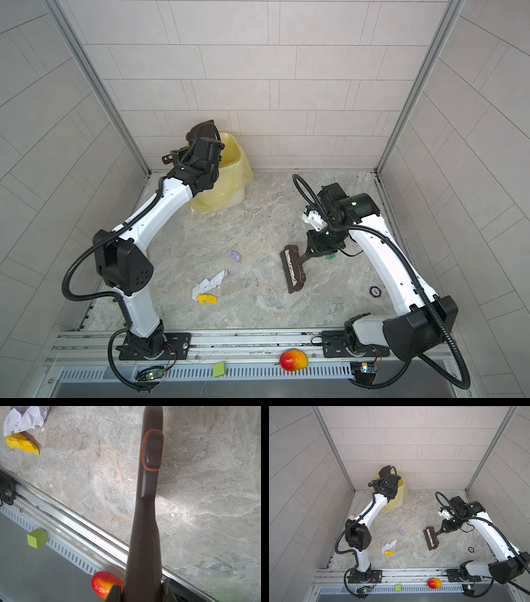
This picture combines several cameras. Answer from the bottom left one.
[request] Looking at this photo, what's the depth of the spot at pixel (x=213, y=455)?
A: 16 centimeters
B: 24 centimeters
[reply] B
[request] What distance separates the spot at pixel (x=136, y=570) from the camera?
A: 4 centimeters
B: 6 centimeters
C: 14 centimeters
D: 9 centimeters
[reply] D
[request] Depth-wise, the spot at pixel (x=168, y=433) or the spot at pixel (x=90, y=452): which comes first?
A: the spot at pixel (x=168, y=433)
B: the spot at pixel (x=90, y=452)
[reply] A
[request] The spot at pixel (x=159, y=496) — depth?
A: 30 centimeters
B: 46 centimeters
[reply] A
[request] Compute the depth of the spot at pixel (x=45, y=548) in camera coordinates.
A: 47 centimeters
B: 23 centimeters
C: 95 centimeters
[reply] A
